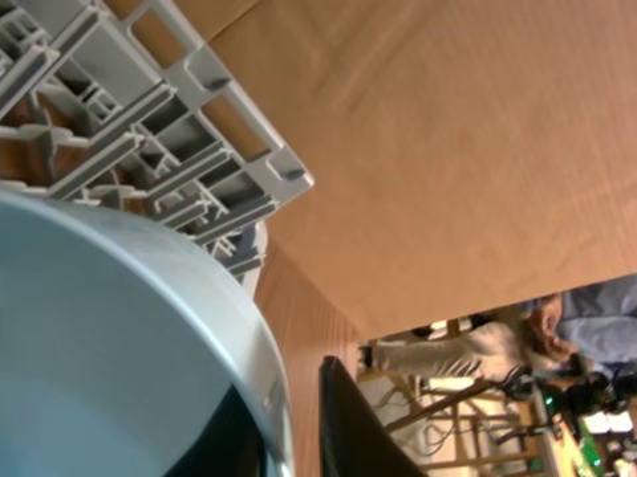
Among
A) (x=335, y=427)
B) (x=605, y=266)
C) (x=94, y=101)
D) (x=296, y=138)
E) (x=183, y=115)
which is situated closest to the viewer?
(x=335, y=427)

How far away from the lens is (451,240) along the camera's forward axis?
17.21 inches

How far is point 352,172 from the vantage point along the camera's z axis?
39.4 cm

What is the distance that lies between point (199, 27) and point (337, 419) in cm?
32.2

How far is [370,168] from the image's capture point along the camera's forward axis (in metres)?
0.388

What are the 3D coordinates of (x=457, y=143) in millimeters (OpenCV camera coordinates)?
(114, -79, 362)

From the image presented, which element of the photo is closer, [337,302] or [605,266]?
[605,266]

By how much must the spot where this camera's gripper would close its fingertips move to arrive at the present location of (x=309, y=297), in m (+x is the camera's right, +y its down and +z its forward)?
(-0.005, 0.033, 0.398)

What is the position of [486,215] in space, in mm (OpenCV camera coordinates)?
(156, -22, 411)

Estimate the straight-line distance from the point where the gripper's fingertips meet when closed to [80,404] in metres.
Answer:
0.073

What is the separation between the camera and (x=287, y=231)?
0.452 meters

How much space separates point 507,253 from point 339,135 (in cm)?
21.4

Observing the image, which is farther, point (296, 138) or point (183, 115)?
point (296, 138)

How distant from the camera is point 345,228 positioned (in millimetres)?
442

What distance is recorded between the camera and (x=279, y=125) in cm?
36.6

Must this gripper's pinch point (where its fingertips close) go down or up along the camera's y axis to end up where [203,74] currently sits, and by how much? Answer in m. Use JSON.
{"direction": "up", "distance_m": 0.151}

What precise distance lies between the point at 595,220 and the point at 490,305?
14.8 centimetres

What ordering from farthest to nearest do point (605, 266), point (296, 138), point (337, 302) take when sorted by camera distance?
point (337, 302) → point (605, 266) → point (296, 138)

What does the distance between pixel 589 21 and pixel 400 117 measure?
0.446ft

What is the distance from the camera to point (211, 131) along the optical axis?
329 millimetres

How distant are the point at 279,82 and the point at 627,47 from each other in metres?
0.243

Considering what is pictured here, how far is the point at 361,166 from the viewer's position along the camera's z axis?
387 mm

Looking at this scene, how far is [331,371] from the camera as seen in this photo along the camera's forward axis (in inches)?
3.37

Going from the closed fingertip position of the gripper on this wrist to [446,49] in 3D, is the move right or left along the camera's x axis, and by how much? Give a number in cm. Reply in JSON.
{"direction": "right", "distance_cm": 9.7}

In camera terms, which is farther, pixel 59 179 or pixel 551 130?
pixel 551 130

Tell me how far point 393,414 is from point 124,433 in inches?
78.43

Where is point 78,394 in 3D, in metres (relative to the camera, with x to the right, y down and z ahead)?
(-0.071, 0.046, 0.124)
